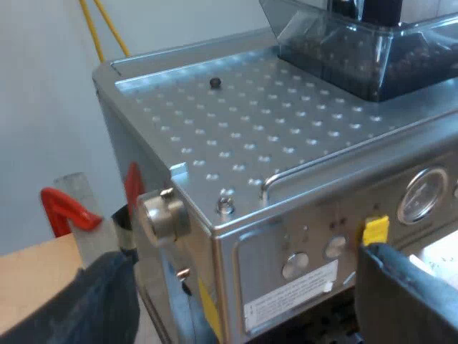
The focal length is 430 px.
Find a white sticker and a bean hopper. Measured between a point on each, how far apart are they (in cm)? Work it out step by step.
White sticker: pixel (290, 301), depth ≈ 26.2 cm
Bean hopper: pixel (358, 50), depth ≈ 31.1 cm
Gap across the image ≈ 17.4 cm
Depth gap = 31.1 − 26.2 = 4.9 cm
Total distance = √(gap across the image² + depth gap²) = √(17.4² + 4.9²) = 18.1 cm
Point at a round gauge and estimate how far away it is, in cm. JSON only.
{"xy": [422, 195], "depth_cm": 27.6}
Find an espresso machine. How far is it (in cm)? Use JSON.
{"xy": [236, 129], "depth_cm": 29.3}
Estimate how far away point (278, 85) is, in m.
0.35
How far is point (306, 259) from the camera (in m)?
0.25
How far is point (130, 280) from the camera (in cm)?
11.4
